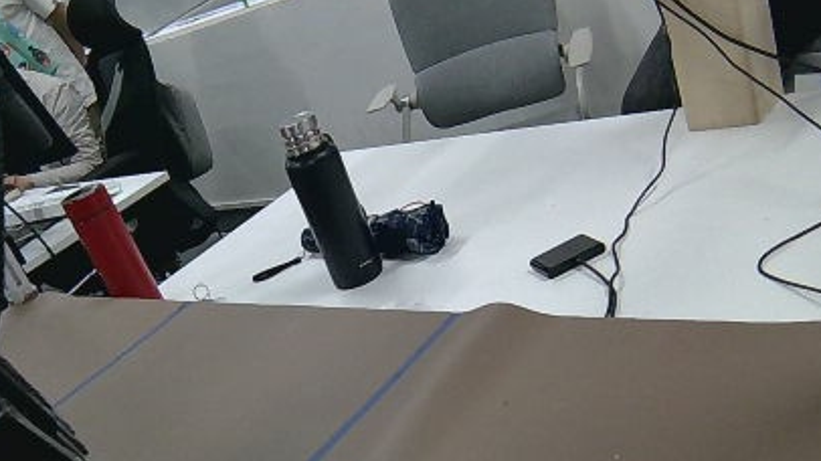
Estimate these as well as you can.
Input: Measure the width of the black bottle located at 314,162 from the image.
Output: 6.1 centimetres
